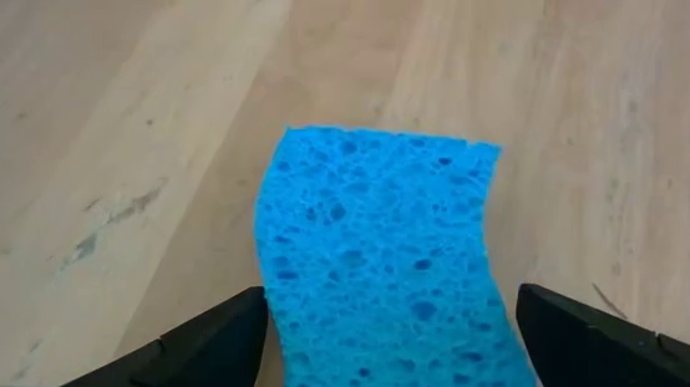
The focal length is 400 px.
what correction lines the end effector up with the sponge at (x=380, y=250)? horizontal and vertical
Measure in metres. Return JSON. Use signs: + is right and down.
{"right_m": -0.003, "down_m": -0.015}

